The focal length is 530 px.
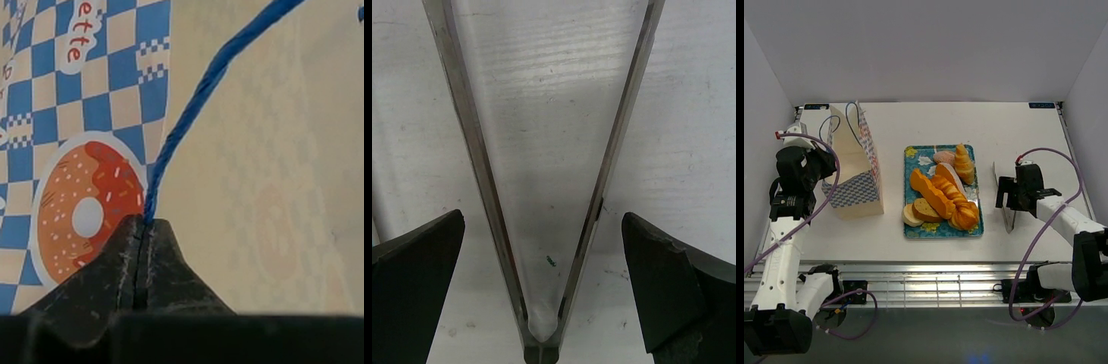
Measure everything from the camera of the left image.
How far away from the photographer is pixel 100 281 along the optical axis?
9.5 cm

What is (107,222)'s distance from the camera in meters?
0.154

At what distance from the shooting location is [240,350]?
3.2 centimetres

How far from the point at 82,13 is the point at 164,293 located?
111 millimetres

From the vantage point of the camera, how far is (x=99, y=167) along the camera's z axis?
159 mm

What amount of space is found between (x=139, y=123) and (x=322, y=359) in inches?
4.77

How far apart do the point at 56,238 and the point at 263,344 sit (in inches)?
5.62

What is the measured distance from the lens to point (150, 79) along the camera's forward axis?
14.6cm

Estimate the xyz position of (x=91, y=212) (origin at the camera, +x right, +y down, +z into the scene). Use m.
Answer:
(-0.028, 0.009, 0.159)

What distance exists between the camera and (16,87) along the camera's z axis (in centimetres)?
18.8

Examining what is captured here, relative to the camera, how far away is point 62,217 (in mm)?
167

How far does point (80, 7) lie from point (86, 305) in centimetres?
11.5

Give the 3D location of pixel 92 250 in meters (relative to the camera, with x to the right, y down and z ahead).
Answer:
(-0.027, 0.020, 0.156)

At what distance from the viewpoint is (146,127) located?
0.481 feet

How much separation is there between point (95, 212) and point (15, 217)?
1.59 inches

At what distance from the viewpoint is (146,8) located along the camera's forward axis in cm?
14.8

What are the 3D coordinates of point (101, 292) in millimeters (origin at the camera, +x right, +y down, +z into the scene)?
(-14, 19, 90)

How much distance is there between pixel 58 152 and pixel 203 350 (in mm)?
147
